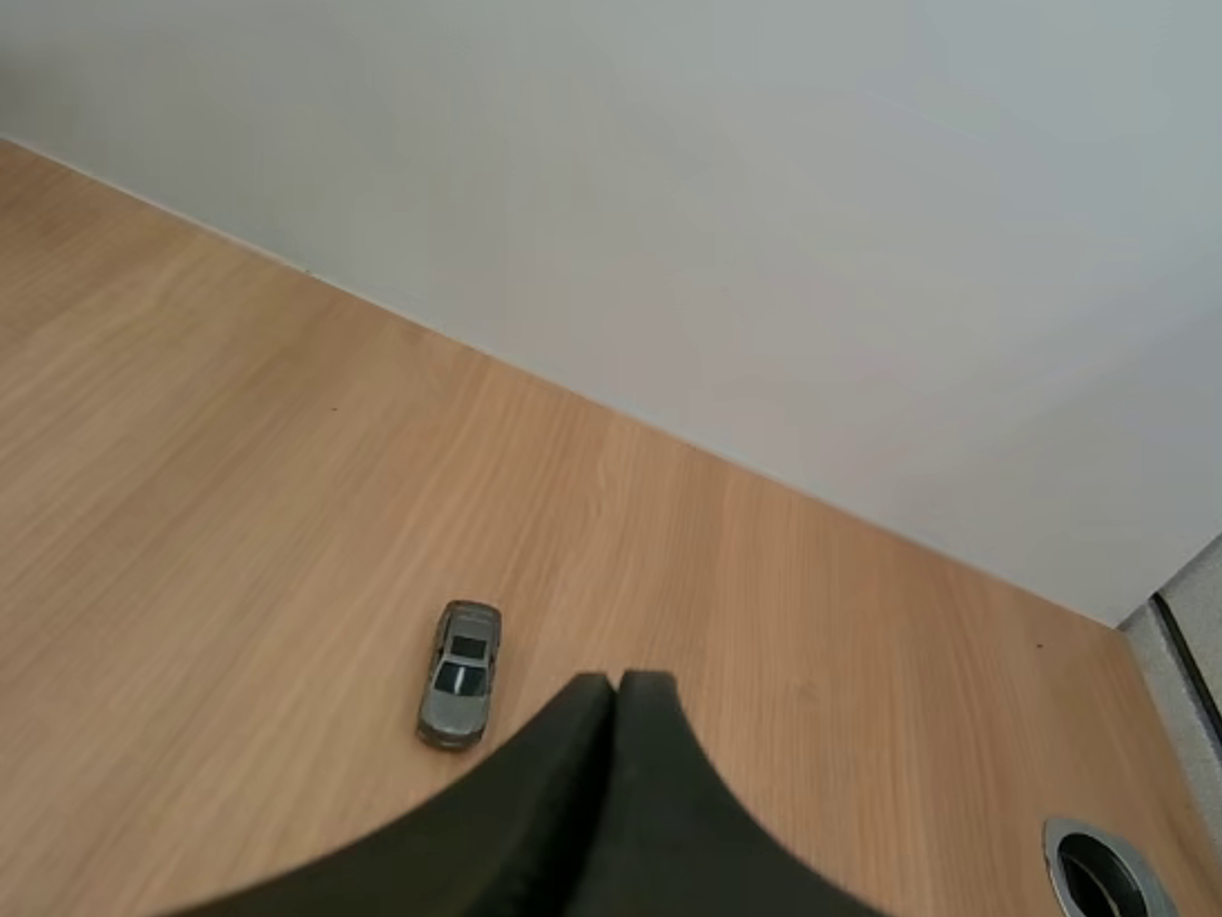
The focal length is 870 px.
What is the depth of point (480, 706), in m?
0.34
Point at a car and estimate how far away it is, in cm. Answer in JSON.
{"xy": [469, 634], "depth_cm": 35.9}
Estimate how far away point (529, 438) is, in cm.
50.0
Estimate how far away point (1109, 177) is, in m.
0.45
